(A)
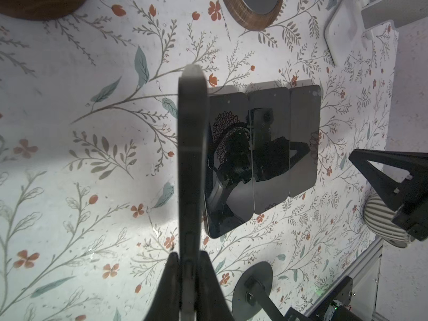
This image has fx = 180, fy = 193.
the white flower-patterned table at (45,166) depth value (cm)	11.3
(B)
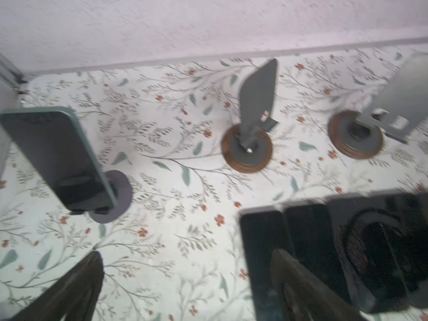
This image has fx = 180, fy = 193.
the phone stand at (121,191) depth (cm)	29.7
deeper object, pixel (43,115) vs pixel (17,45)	pixel (17,45)
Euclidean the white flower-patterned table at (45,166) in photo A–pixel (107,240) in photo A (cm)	7.5
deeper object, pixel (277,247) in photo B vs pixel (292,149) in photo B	pixel (292,149) in photo B
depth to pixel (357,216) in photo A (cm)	47.0
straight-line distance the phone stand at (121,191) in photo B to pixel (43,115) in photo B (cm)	18.0
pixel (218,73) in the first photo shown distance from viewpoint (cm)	18.9
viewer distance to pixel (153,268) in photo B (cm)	26.7
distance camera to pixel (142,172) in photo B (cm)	31.3
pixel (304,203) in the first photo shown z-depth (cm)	32.7
